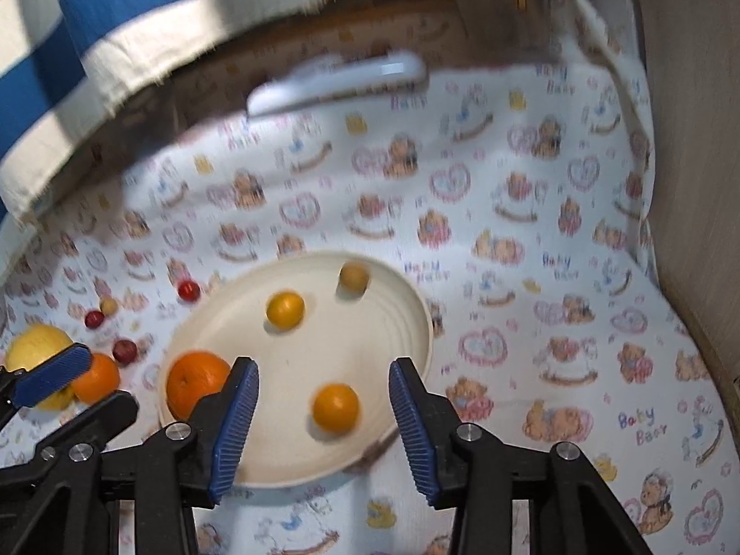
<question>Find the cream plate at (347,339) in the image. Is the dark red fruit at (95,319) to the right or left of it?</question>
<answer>Left</answer>
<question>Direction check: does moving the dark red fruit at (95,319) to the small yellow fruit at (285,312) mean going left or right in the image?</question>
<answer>Right</answer>
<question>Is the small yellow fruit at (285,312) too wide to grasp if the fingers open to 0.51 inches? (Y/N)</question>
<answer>Y</answer>
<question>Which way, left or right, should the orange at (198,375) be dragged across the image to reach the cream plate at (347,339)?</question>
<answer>Right</answer>
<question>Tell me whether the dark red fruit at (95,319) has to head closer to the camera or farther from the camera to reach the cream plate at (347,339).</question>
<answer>Closer</answer>
